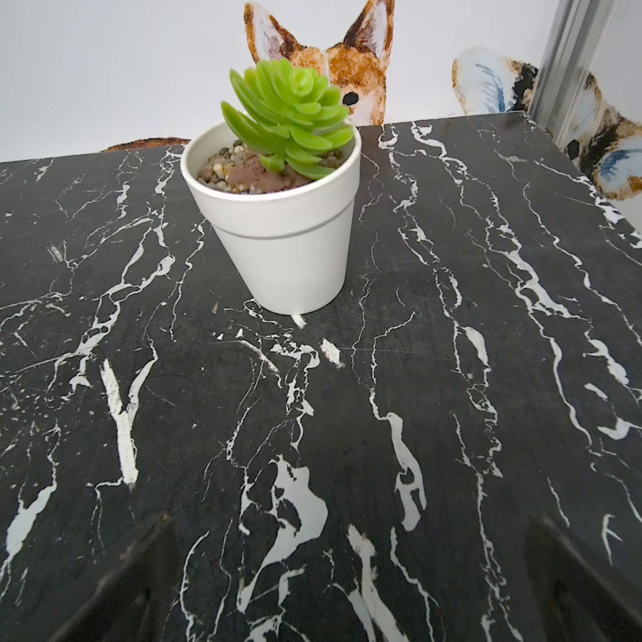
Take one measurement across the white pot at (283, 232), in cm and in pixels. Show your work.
Actual span ~ 7.4 cm
Opposite edges: (205, 216), (351, 223)
Span in the image = sqrt((351 - 205)**2 + (223 - 216)**2) = 146 px
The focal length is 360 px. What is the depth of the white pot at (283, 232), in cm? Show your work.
Distance from the camera = focal length * actual span / span in the image = 360 * 7.4 / 146 = 18.2 cm
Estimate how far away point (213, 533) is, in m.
0.158
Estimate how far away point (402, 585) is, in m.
0.145
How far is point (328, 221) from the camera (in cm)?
18.1
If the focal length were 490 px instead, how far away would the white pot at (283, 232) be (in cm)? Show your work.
Distance from the camera = focal length * actual span / span in the image = 490 * 7.4 / 146 = 24.8 cm
